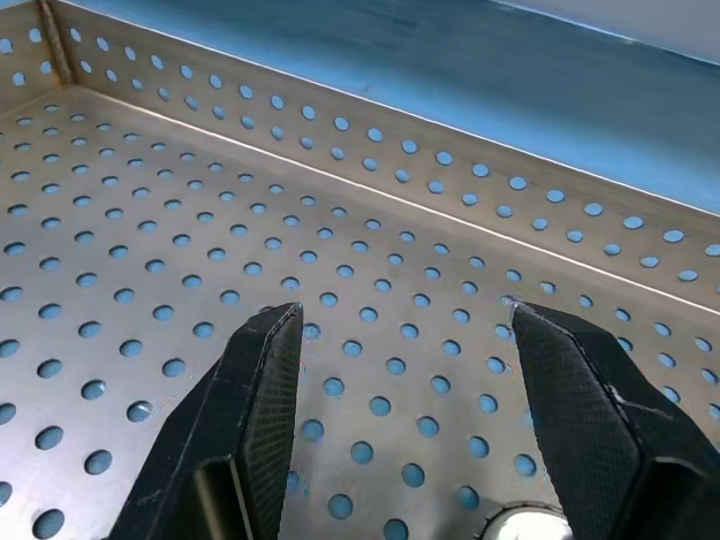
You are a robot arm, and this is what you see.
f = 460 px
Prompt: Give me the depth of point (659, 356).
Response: 6.6 inches, roughly.

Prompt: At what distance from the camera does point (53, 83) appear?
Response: About 8.6 inches from the camera.

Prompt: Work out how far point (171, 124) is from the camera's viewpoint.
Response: 8.5 inches.

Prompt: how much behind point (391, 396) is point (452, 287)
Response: About 1.4 inches further away.

